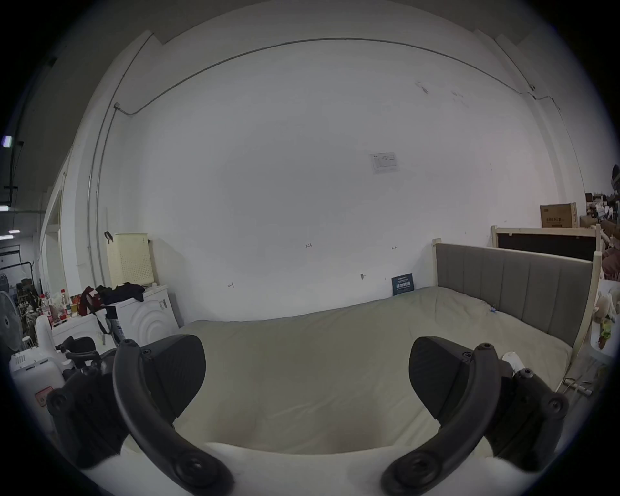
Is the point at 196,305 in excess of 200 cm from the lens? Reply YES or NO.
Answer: NO
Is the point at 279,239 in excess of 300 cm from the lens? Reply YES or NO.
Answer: NO
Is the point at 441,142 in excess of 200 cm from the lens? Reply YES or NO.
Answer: NO
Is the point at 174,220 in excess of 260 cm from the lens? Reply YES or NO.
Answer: NO
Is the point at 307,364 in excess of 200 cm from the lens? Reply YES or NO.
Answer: NO
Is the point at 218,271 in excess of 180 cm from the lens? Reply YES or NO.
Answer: NO
